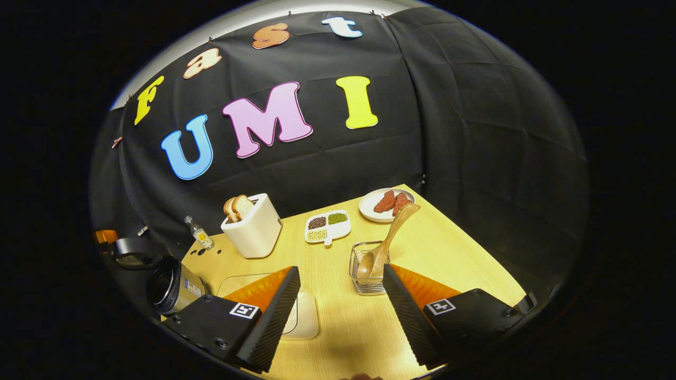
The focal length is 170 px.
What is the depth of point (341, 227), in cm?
53.3
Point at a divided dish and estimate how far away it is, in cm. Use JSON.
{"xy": [327, 227], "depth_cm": 54.9}
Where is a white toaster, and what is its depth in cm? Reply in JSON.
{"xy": [253, 229], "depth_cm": 44.3}
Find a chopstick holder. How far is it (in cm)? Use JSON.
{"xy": [371, 289], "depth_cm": 28.0}
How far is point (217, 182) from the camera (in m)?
0.62
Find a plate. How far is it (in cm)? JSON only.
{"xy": [369, 208], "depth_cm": 60.6}
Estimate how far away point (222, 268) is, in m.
0.44
